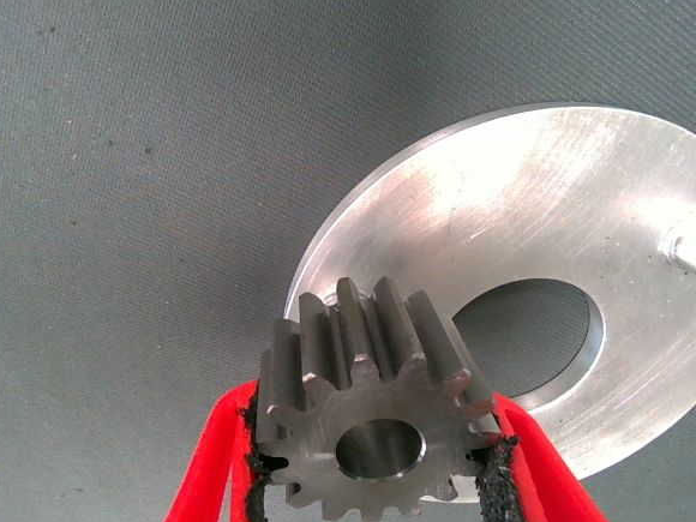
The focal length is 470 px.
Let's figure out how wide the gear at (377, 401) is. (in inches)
Roughly 1.5 in.
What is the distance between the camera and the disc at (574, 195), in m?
The disc at (574, 195) sits about 0.112 m away.
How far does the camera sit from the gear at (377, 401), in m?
It's 0.074 m away.
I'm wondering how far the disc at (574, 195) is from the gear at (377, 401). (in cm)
Looks like 7.6 cm.
